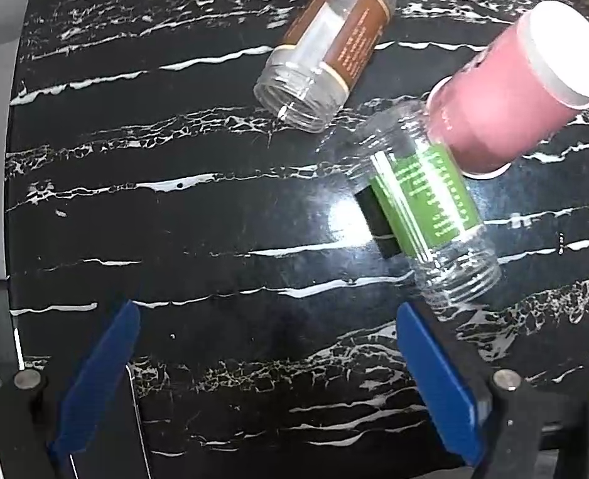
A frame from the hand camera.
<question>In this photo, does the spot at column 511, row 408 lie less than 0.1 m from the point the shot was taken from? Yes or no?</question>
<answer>yes</answer>
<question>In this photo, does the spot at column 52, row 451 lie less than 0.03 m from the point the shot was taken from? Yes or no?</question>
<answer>no</answer>
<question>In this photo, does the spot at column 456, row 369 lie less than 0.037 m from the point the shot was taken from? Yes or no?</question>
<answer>no</answer>
